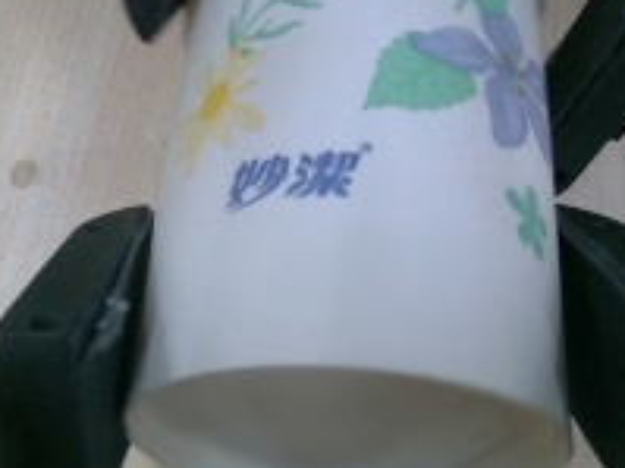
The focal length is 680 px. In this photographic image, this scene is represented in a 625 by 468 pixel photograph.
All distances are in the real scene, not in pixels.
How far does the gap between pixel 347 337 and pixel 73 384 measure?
0.026 metres

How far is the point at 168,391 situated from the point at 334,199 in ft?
0.083

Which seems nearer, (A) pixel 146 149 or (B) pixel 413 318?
(B) pixel 413 318

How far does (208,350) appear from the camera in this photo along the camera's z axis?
65mm

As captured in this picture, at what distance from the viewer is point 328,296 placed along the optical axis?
0.063m

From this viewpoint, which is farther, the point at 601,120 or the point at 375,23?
the point at 601,120

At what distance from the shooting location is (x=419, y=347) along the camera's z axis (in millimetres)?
62

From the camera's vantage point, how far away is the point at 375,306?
0.063m

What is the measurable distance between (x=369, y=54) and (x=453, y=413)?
0.125ft

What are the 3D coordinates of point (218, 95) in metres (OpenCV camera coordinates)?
(-0.011, -0.016, 0.079)

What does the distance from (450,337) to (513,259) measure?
0.040 ft

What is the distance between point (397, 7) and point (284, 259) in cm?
3.2

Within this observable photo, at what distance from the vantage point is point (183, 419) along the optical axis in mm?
74

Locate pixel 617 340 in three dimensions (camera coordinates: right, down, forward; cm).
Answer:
(3.1, 1.1, 7.2)

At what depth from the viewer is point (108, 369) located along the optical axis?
0.069m

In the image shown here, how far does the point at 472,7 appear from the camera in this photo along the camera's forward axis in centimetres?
8.0

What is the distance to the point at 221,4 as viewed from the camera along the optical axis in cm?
8.7

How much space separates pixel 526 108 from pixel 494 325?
0.090ft

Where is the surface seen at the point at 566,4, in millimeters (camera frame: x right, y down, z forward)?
(69, -63, 187)

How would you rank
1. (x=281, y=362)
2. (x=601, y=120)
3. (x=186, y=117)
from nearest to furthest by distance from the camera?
(x=281, y=362) → (x=186, y=117) → (x=601, y=120)

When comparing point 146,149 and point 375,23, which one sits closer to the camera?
point 375,23

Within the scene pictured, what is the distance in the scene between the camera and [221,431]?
78 millimetres

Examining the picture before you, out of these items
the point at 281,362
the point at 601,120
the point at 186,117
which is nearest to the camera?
the point at 281,362
